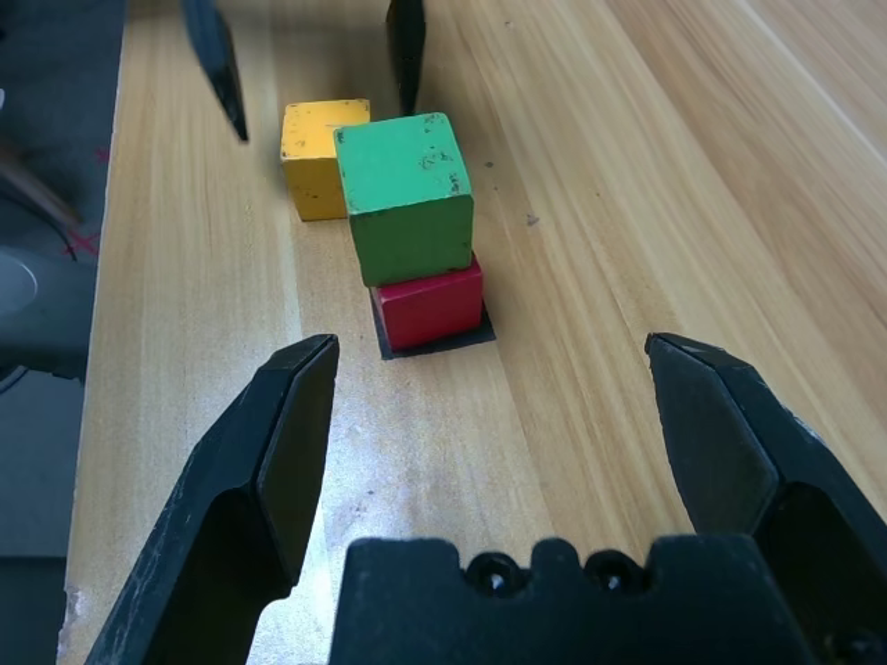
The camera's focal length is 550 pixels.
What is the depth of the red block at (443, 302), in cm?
20.6
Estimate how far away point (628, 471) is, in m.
0.20
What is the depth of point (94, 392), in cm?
21.8
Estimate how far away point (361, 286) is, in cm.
24.4
